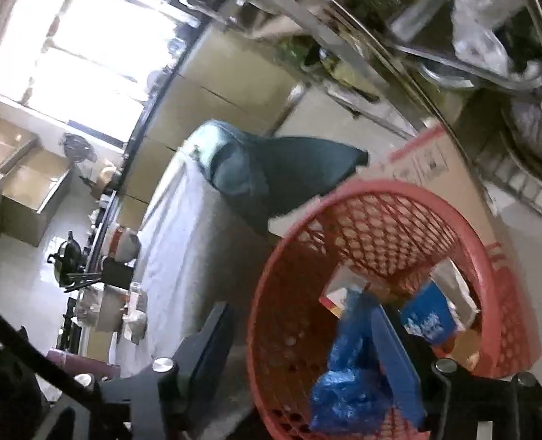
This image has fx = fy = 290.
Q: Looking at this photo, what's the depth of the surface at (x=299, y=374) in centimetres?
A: Around 27 cm.
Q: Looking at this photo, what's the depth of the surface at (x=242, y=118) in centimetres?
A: Around 169 cm.
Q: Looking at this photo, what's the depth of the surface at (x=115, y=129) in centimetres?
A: Around 213 cm.
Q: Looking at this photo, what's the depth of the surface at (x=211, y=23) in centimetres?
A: Around 134 cm.
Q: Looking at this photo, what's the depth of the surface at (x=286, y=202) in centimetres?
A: Around 44 cm.
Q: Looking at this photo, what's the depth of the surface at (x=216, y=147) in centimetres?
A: Around 45 cm.
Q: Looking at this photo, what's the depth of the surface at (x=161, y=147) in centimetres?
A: Around 169 cm.
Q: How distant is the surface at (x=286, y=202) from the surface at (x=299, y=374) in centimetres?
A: Around 25 cm.
